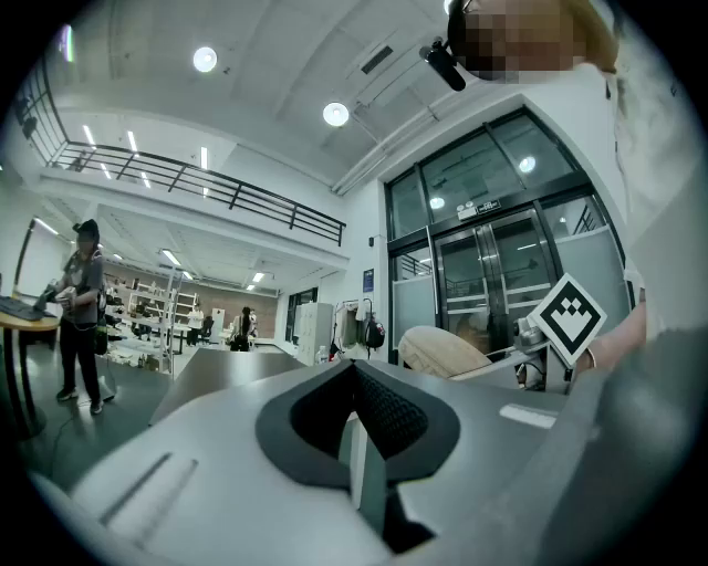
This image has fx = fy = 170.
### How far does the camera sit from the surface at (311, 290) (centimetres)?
The surface at (311, 290) sits about 616.9 cm away.

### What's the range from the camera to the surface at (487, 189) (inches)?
85.6 in or so.

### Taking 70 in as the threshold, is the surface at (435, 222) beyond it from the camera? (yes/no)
yes

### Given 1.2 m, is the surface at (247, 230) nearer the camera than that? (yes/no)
no

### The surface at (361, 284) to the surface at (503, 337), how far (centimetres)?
I get 261.8 cm.

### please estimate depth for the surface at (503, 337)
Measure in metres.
That's 1.624 m.

